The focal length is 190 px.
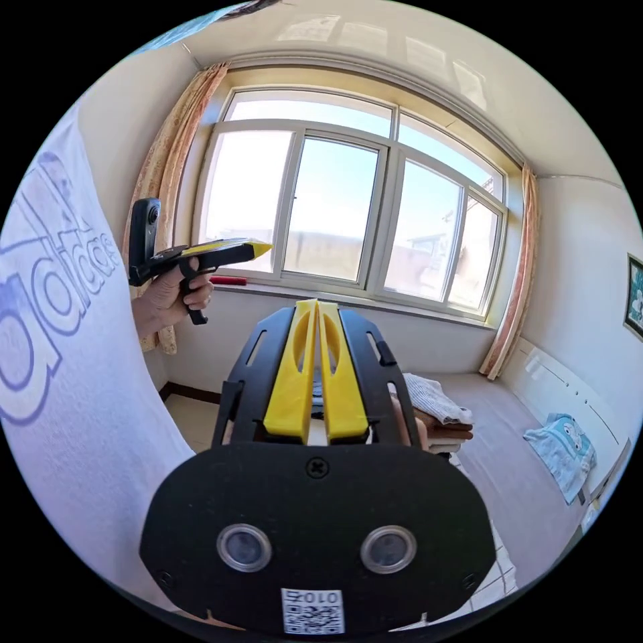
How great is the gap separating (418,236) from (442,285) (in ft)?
1.973

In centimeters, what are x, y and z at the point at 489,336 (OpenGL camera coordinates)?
(196.8, -8.5, -166.6)

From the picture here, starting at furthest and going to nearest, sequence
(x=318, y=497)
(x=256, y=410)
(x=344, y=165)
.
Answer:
(x=344, y=165) → (x=256, y=410) → (x=318, y=497)

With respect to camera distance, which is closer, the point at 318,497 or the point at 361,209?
the point at 318,497

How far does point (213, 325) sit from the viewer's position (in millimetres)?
1524

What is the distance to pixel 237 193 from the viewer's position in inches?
53.09

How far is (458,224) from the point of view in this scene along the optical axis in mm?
1462

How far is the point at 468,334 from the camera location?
1655 mm

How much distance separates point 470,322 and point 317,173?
213.6cm

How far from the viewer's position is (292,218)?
4.949 feet

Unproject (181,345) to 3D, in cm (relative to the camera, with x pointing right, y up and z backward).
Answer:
(-139.9, -16.0, -157.2)

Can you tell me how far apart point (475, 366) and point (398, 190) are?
2.129 meters

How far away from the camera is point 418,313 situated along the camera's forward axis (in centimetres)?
159.1

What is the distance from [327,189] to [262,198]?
1.906 feet

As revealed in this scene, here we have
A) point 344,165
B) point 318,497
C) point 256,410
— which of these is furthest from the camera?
point 344,165

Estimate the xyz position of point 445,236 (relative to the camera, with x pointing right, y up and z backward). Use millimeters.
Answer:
(1291, 962, -1556)

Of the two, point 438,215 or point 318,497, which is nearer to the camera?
point 318,497

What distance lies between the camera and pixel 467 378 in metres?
1.693

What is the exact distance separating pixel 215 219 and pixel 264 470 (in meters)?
2.000

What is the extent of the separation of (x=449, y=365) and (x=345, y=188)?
2.090m

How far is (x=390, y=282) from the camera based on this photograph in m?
1.761

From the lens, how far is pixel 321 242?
161.9 centimetres
